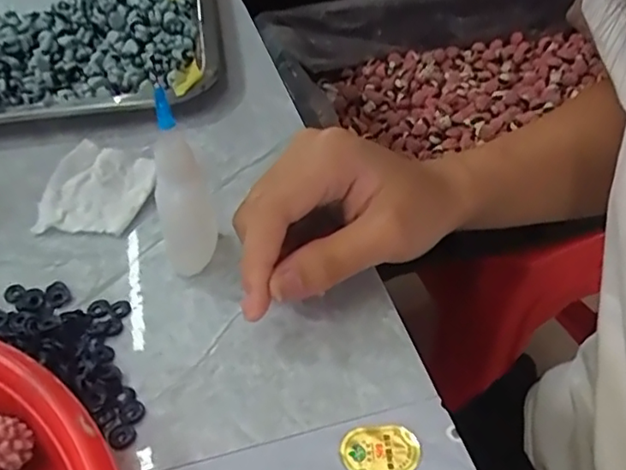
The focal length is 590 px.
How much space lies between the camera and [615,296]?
29.9 cm

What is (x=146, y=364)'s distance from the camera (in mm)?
241

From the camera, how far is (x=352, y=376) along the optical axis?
23.8cm

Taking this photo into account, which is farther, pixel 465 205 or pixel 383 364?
pixel 465 205

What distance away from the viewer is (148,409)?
0.226 meters

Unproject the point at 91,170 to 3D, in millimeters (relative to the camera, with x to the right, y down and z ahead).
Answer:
(-123, -36, 331)

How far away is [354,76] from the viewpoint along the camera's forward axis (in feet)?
2.857

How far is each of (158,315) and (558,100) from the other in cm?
69.3

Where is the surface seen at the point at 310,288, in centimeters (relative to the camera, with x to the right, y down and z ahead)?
(-0.1, 2.2, 24.1)

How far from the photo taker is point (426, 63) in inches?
34.20

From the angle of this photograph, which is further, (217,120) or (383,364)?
(217,120)

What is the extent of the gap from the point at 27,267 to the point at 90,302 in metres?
0.040

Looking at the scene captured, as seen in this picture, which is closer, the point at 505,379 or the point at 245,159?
the point at 245,159

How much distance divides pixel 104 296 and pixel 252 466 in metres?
0.107

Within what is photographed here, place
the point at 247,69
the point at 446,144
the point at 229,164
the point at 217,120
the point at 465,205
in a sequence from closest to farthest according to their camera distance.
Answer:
the point at 465,205 → the point at 229,164 → the point at 217,120 → the point at 247,69 → the point at 446,144

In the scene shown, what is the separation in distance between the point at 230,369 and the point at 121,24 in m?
0.315

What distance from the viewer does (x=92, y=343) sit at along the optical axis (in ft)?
0.806

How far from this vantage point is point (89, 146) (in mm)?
337

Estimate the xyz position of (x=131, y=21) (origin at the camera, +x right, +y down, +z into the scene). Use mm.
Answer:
(-135, -159, 442)

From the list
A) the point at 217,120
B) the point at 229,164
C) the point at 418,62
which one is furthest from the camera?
the point at 418,62

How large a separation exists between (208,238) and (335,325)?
74 millimetres

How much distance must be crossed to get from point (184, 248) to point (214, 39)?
0.750 feet

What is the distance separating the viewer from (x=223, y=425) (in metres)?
0.221
